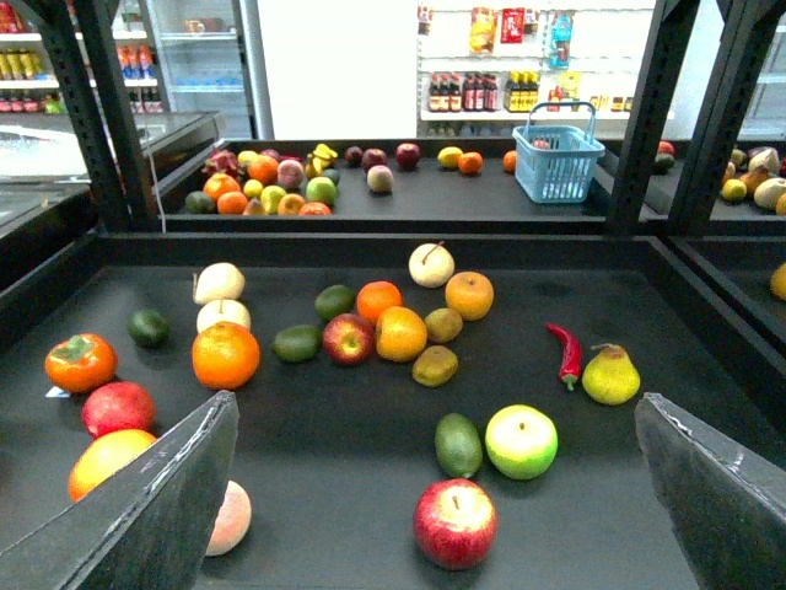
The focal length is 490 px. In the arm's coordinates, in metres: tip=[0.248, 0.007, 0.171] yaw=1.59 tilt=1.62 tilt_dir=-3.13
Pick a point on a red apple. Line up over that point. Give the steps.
Red apple: at (455, 523)
Where the gripper would land: below the picture
Offset right in the picture: about 0.042 m
Offset up in the picture: about 0.243 m
Picture right, in the arm's axes = (cos(yaw), sin(yaw)) = (cos(1.59), sin(1.59)) = (-0.019, 1.000)
Picture up, in the arm's axes = (-sin(yaw), cos(yaw)) = (-1.000, -0.019)
Move = offset right * picture right + offset up * picture up = 0.042 * (-0.019, 1.000) + 0.243 * (-1.000, -0.019) = (-0.244, 0.037) m
New position = tip + move = (0.248, 0.007) + (-0.244, 0.037) = (0.004, 0.044) m
Length of the move = sqrt((-0.244)^2 + 0.037^2) = 0.247 m
Already lined up (within 0.02 m)? 0.247 >= 0.02, so no
